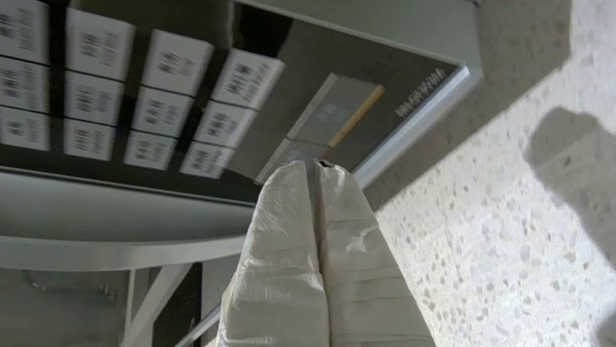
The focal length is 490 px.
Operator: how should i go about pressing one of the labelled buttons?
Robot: line up with just one button and press it gently and straight in, so you don't hit the ones next to it.
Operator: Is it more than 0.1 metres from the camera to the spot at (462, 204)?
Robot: Yep.
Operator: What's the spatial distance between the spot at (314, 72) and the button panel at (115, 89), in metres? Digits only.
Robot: 0.057
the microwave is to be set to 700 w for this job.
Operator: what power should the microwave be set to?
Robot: it should be set to 700 w.
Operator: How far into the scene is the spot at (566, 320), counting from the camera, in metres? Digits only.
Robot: 0.140
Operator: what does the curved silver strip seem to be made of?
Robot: metal, or metal-look plastic
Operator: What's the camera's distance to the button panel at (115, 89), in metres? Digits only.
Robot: 0.136
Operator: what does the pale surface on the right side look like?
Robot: it's a whitish, speckled surface that looks like terrazzo, with shadows falling across it.
